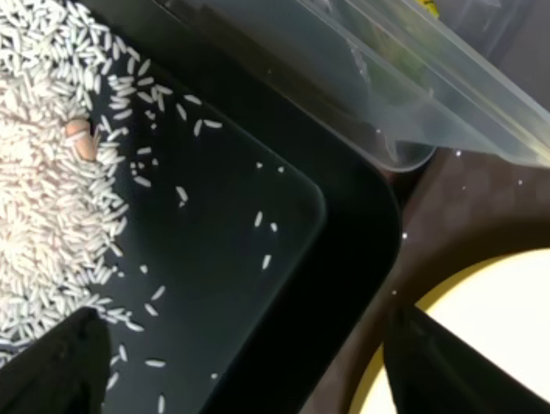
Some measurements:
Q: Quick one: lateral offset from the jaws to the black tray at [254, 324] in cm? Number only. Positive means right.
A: 0.6
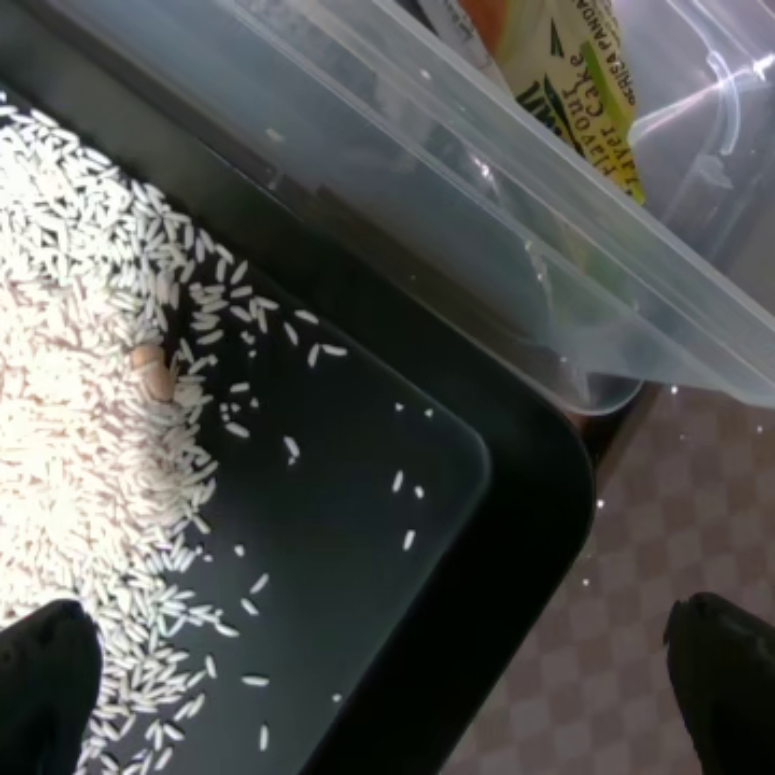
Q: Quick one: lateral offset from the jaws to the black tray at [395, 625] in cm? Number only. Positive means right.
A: 0.6
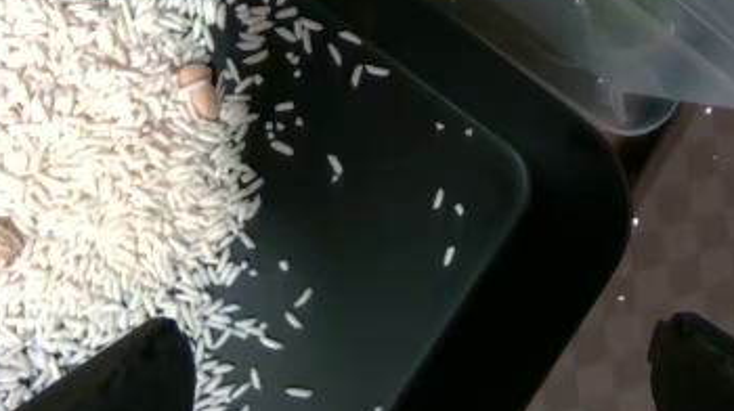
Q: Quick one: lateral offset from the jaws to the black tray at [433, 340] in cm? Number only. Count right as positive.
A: 0.6
